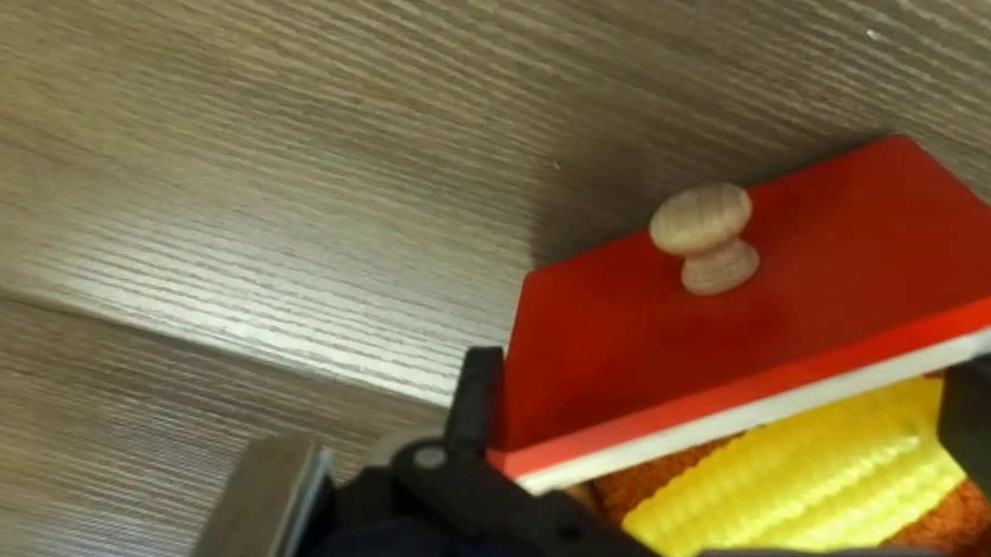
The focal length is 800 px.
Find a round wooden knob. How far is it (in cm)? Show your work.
Location: (704, 215)
Opposite edges: (696, 187), (710, 294)
Span in the image = √((710 - 696)² + (294 - 187)²) = 108 px
Physical span ≈ 2.5 cm
Depth = focal length × physical span / span in the image = 800 × 2.5 / 108 = 18.5 cm
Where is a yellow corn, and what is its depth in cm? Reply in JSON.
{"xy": [836, 474], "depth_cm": 17.4}
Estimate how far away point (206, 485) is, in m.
0.297
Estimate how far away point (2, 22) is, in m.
0.214
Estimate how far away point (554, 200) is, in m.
0.238
